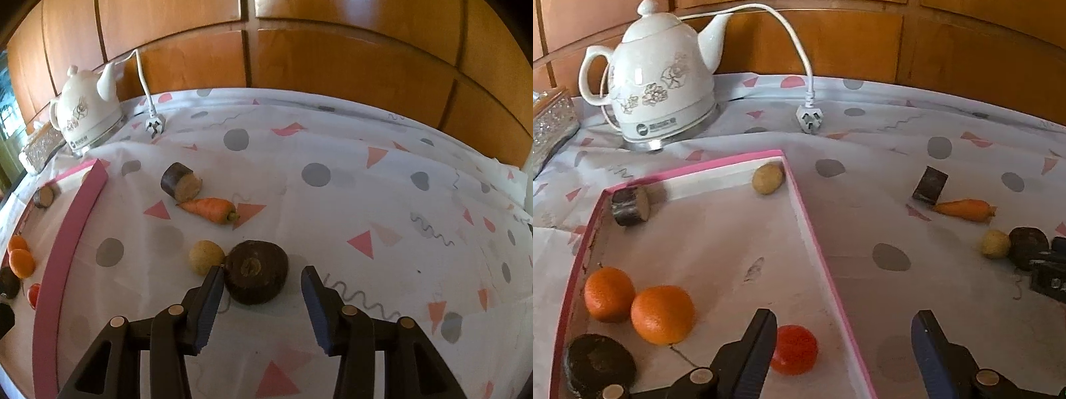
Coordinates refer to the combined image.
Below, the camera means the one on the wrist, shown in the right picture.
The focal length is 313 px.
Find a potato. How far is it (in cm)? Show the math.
Position in the image: (768, 178)
Endpoints: (753, 188), (784, 169)
Span in pixels = sqrt((784 - 753)**2 + (188 - 169)**2) = 36 px
Actual span ~ 3.2 cm
Depth = focal length * actual span / span in pixels = 313 * 3.2 / 36 = 27.8 cm
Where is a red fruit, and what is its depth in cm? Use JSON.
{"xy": [795, 349], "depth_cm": 15.4}
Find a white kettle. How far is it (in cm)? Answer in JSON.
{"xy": [658, 83], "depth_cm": 28.7}
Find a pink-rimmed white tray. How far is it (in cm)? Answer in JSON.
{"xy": [820, 267], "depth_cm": 19.5}
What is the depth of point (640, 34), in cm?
26.0
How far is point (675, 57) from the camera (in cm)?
28.6
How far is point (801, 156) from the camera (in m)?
0.307
